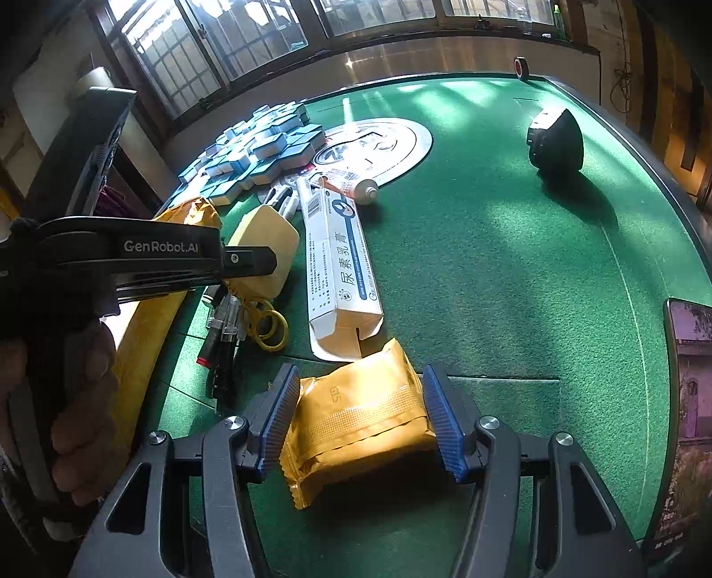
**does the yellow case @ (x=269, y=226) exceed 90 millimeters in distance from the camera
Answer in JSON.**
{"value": true}

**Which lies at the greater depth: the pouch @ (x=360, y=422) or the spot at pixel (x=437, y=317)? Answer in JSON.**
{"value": "spot at pixel (x=437, y=317)"}

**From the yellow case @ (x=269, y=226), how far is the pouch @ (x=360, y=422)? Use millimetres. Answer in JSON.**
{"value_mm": 141}

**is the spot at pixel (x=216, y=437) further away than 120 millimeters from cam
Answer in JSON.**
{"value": false}

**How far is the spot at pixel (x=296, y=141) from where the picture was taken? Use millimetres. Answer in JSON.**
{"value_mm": 338}

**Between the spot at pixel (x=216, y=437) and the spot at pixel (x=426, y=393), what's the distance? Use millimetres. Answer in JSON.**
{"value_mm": 79}

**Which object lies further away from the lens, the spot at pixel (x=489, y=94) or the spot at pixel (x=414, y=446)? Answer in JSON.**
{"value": "spot at pixel (x=489, y=94)"}

